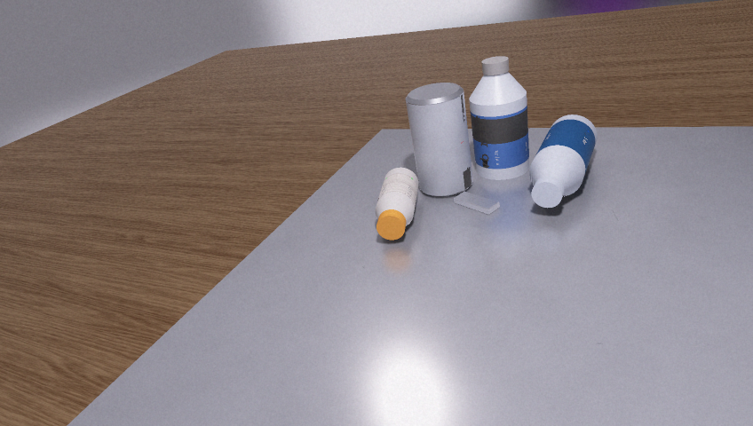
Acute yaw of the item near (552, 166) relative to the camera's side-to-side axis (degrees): 62
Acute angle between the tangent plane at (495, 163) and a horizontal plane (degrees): 90
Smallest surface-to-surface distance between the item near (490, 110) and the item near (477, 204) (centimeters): 4.8
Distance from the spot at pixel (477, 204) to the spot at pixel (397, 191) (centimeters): 9.1
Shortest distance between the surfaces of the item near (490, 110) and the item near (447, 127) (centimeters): 1.3
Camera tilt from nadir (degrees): 61
